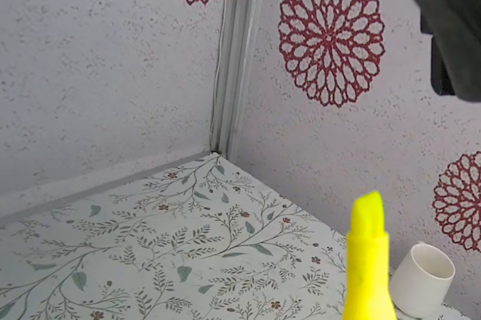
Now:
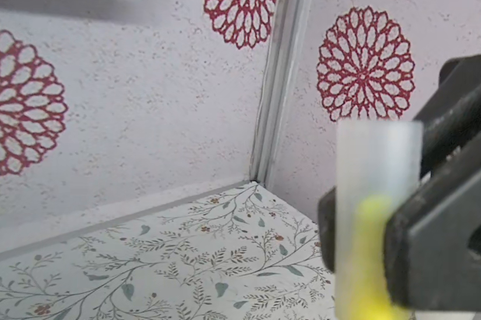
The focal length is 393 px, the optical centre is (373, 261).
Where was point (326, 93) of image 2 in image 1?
[289, 56]
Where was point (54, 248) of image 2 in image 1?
out of view
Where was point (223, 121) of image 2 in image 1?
[176, 86]
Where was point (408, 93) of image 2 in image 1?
[378, 57]
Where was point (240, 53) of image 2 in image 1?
[191, 9]
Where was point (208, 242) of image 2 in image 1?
[167, 221]
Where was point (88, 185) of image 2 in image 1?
[25, 162]
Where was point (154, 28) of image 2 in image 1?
out of view
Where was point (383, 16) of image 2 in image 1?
out of view
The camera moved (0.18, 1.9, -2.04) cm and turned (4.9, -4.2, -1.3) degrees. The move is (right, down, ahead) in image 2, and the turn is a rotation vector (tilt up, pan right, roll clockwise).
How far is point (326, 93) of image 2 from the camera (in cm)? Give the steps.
In image 1: (289, 56)
Lens distortion: small, but non-square pixels can throw off triangulation
Estimated depth ≈ 77.4 cm
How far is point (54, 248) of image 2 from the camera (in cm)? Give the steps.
In image 1: out of view, so can't triangulate
Estimated depth ≈ 53.9 cm
